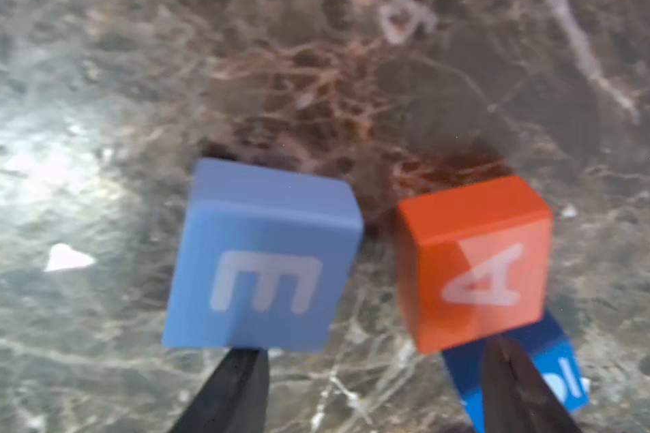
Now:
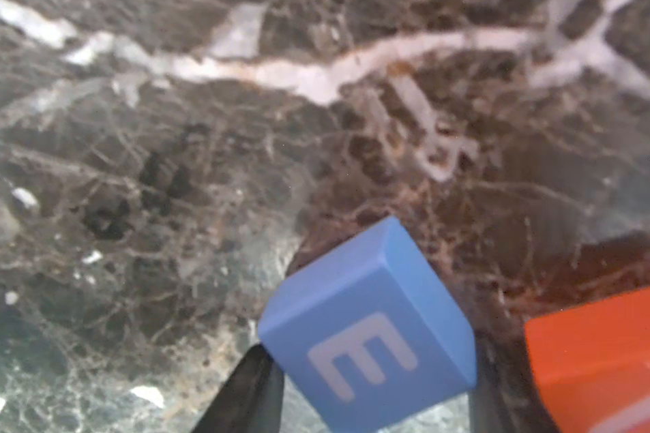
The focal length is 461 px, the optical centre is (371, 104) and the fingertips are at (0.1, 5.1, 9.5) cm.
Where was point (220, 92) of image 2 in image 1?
out of view
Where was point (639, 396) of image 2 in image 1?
[488, 256]
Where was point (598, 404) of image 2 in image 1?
[458, 263]
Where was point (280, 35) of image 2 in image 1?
out of view
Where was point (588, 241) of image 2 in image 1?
[480, 134]
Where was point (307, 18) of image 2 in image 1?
out of view
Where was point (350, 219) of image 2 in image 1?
[286, 56]
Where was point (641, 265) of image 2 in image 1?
[506, 162]
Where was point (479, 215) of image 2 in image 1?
[410, 88]
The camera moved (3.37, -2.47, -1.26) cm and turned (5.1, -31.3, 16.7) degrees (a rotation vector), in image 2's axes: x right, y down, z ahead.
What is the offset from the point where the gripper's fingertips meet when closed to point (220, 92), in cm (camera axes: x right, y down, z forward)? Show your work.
Same point in image 1: out of view, so can't triangulate
Depth by eye ~ 9.1 cm
Right of the camera = (x - centre x) * depth / focal length = (220 - 371) * 9.1 / 461 = -3.0 cm
Down from the camera = (y - centre y) * depth / focal length = (92 - 104) * 9.1 / 461 = -0.2 cm
From the fingertips = (right, down, depth) - fingertips = (-3.0, -0.2, 9.1) - (0.1, 5.1, 9.5) = (-3.1, -5.3, -0.4) cm
Would the fingertips close on that exact spot? no
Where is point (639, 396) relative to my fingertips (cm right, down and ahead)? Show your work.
Same point in image 1: (488, 256)
Lens distortion: small
Without the rotation = (488, 256) rotated by (-5.1, 31.3, -16.7) degrees = (928, 273)
Shift in x = 928 - 639 = 289 px
Pixels from centre = 928 - 371 = 557 px
Depth = (focal length * move right - pixels from centre * move ahead) / shift = (461 * 3.37 - 557 * (-1.26)) / 289 = (1553.57 - (-701.82)) / 289 = 2255.39 / 289 = 7.8 cm
Right of the camera ~ 4.5 cm
Down from the camera ~ 4.6 cm
From the fingertips = (right, down, depth) - fingertips = (4.5, 4.6, 7.8) - (0.1, 5.1, 9.5) = (4.4, -0.5, -1.7) cm
Would the fingertips close on that exact spot? maybe
